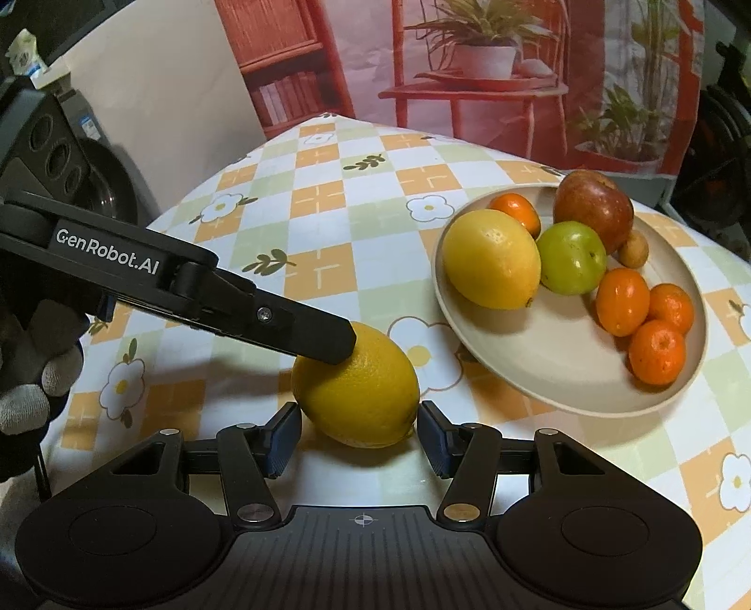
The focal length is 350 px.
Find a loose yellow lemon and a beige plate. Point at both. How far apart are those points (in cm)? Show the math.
Loose yellow lemon: pixel (357, 390), depth ≈ 12.7 cm
Beige plate: pixel (559, 357), depth ≈ 17.7 cm
Gap across the image ≈ 11.5 cm
Depth gap = 17.7 − 12.7 = 5.0 cm
Straight-line distance = √(gap across the image² + depth gap²) = √(11.5² + 5.0²) = 12.5 cm
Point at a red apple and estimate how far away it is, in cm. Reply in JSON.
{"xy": [594, 207], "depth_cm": 17.7}
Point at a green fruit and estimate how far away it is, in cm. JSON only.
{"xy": [570, 258], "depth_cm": 17.0}
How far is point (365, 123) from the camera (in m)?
0.448
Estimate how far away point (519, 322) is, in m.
0.196
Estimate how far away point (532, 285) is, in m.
0.174
